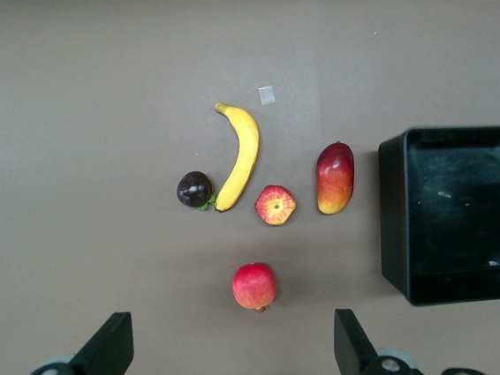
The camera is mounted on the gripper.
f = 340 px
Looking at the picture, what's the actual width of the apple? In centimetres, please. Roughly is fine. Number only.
6
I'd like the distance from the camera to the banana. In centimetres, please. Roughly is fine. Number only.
58
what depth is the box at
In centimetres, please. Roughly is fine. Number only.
52
